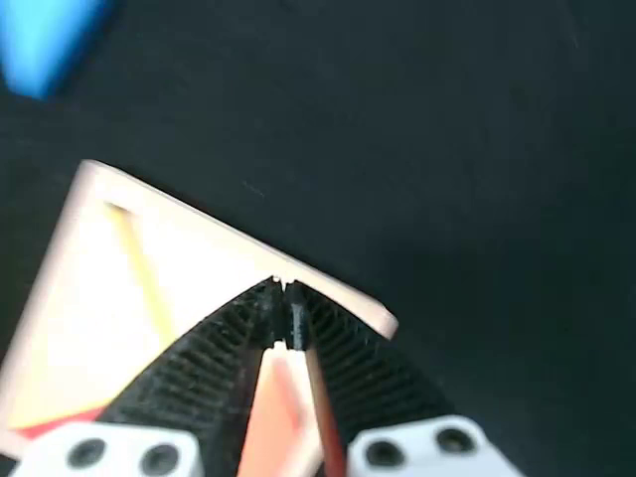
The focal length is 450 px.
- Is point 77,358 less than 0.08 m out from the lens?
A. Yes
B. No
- B. No
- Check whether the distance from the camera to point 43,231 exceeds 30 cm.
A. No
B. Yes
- A. No
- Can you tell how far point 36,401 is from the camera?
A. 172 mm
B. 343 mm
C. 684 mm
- A. 172 mm
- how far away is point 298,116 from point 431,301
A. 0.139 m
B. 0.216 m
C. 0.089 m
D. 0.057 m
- C. 0.089 m
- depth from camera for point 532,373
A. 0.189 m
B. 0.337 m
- A. 0.189 m
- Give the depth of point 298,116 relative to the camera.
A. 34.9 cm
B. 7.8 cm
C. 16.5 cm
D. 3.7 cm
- C. 16.5 cm
